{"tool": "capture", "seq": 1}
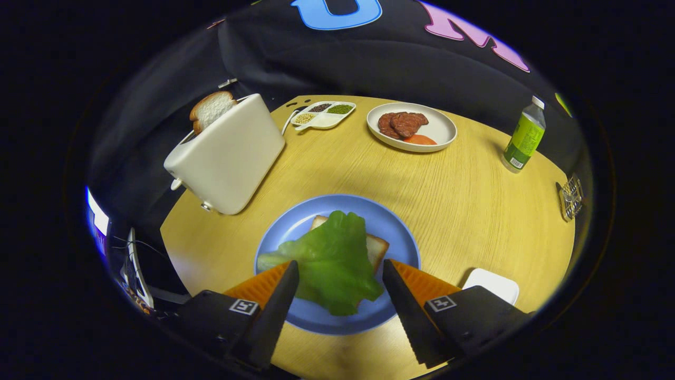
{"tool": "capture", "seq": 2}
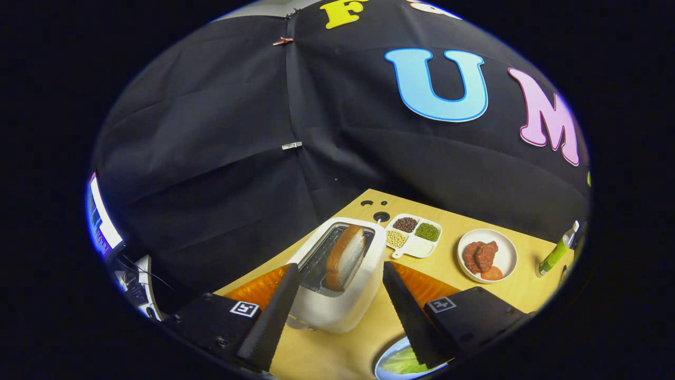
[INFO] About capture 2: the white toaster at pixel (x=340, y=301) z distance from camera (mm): 162
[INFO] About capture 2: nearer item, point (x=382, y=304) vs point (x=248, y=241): point (x=382, y=304)
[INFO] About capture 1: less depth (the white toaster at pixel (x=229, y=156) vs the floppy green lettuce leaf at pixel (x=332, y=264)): floppy green lettuce leaf
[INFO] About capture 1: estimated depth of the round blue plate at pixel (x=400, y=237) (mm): 194
